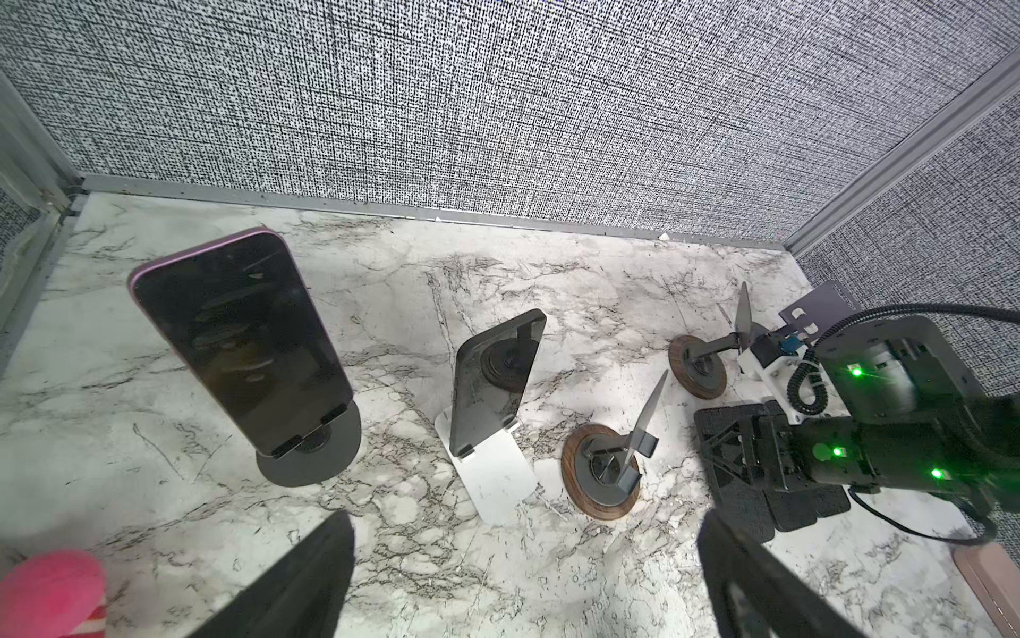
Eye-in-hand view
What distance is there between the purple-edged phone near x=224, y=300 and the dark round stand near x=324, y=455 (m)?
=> 0.171
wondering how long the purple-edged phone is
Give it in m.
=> 0.145
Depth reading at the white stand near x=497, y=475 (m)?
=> 0.352
